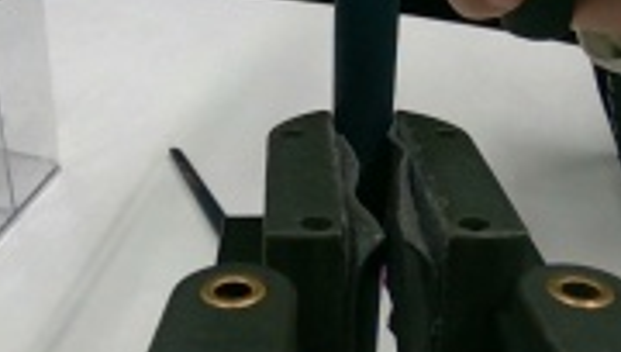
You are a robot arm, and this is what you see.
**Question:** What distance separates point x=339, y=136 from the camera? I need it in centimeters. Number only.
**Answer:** 9.5

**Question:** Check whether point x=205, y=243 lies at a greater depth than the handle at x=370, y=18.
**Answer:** Yep.

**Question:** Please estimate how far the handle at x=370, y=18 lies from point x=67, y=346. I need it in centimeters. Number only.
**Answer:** 19.0

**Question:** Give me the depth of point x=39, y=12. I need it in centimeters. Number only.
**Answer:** 28.3

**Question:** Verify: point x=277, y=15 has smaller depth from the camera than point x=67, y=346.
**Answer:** Nope.

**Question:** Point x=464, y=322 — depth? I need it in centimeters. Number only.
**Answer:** 7.9

